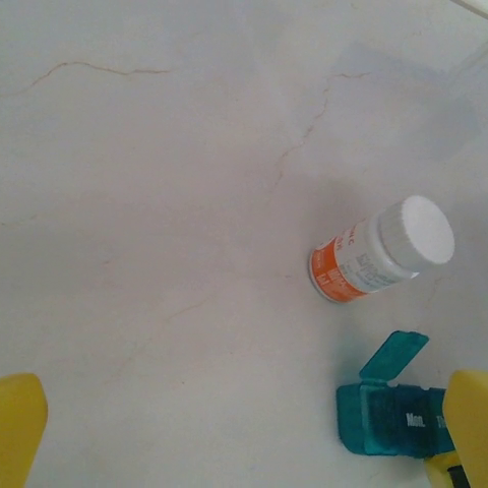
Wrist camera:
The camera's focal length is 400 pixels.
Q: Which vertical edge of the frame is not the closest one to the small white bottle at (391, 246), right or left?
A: left
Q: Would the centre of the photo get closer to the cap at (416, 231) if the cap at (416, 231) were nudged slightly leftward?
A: yes
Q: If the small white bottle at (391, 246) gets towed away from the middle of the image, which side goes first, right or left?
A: right
